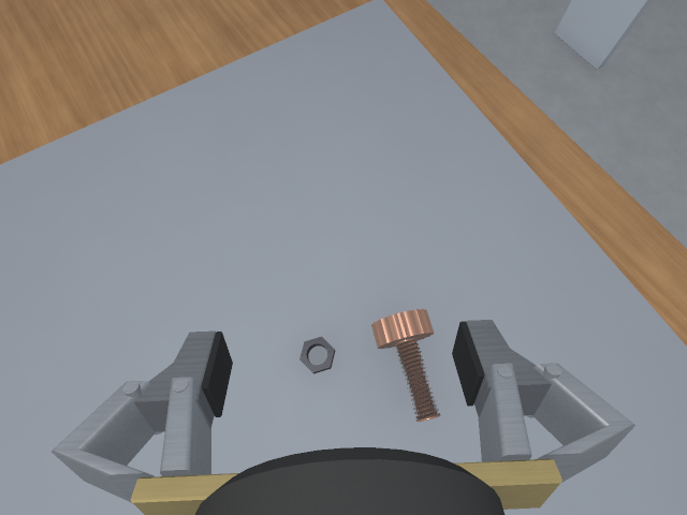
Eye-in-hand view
Work out how far the bolt at [406, 340] is from the camera's viewpoint. (in centimeters)
Answer: 19.0cm
Work out whether pixel [411, 54] or the nut at [306, 352] is the more distant one.
Answer: pixel [411, 54]
In terms of depth, which comes first from the camera: pixel [110, 135] or pixel [38, 493]?
Answer: pixel [38, 493]
How far does the camera sit from pixel [627, 178]? (in centimeters)
Answer: 115.2cm
Identify whichever of pixel [617, 237] and pixel [588, 128] lies farther from the camera.
Answer: pixel [588, 128]
